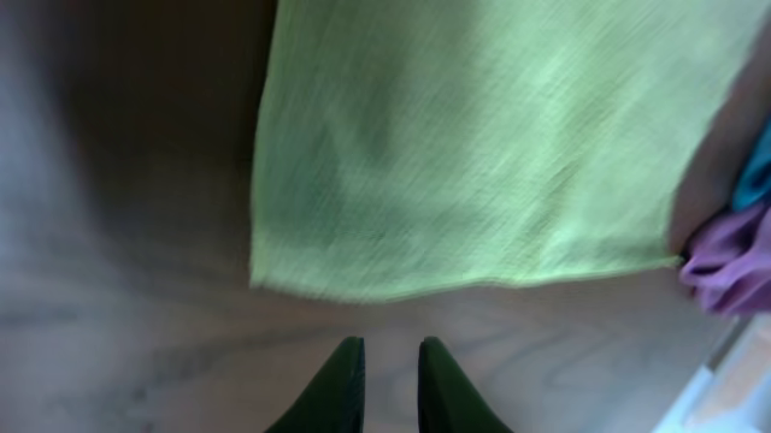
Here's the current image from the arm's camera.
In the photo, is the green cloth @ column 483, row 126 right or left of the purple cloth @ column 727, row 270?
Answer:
left
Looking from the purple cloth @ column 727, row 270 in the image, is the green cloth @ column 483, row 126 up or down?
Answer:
up
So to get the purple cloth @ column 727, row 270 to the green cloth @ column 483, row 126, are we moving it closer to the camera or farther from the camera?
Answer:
closer
